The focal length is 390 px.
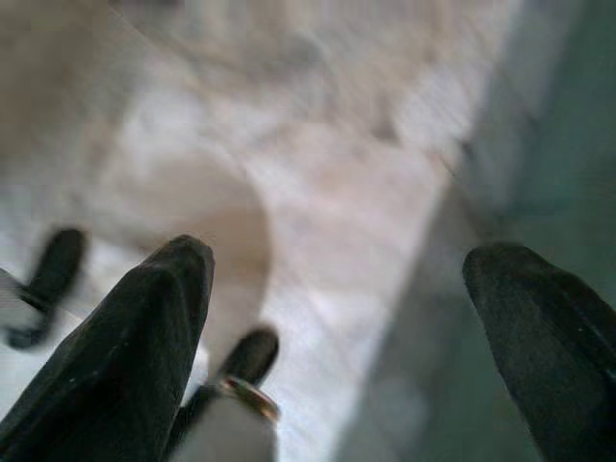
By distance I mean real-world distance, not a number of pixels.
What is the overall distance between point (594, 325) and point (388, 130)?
727 millimetres

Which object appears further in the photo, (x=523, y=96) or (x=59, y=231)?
(x=523, y=96)

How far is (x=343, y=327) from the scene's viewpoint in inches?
27.66

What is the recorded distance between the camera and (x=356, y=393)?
70.0 centimetres

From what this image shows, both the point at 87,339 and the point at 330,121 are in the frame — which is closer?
the point at 87,339

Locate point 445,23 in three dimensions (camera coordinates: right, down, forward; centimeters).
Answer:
(28.9, -43.3, 82.9)

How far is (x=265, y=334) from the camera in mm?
674

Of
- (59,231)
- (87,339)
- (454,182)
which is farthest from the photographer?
(454,182)

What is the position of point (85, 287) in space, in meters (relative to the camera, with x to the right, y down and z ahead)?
(-0.359, 0.096, 0.625)

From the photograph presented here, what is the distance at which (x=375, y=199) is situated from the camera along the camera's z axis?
0.734 meters

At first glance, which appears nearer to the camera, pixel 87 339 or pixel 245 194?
pixel 87 339

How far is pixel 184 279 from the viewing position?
81 millimetres

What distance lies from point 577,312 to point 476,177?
31.93 inches

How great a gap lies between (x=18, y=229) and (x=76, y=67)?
36.0cm

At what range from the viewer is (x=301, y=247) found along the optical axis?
2.294 feet

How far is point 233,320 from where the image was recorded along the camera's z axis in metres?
0.667

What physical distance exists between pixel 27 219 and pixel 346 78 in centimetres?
60.1

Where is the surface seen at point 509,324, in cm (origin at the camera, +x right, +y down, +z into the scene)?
(4.2, 2.0, 8.2)

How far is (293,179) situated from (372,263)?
21.2 cm

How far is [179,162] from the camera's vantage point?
0.675 metres

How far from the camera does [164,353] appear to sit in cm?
7.0

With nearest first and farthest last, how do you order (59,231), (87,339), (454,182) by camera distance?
(87,339) < (59,231) < (454,182)

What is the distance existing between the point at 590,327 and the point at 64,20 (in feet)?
3.452
